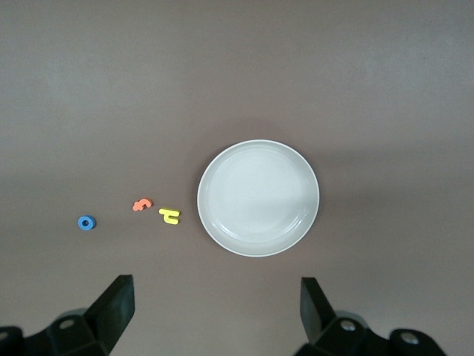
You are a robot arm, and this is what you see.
fingertips to the beige plate near (258, 197), forward component along the tool axis only?
Answer: 0.318 m
How far left or right of the fingertips is the beige plate near (258, 197)?
Answer: 0.047 m right
